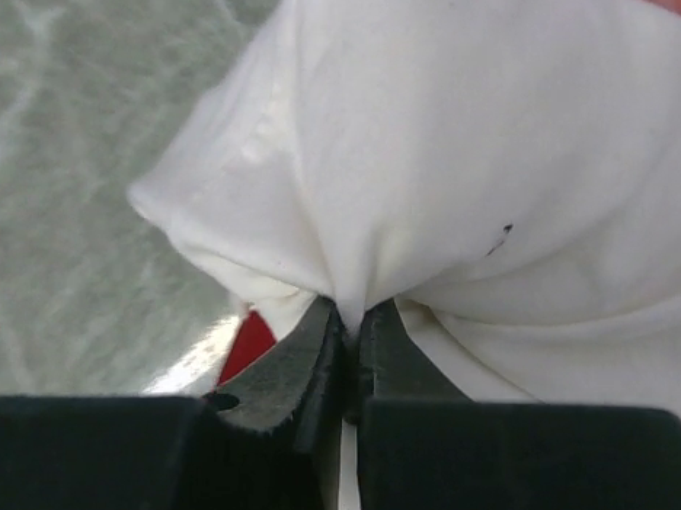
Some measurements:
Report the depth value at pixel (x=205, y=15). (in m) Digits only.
0.326
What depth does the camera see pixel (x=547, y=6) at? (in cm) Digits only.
15.0
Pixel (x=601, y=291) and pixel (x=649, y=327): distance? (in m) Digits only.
0.023
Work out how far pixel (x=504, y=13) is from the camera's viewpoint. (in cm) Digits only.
14.6
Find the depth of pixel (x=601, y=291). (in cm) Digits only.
15.5
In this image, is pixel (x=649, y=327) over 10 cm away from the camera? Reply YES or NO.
YES
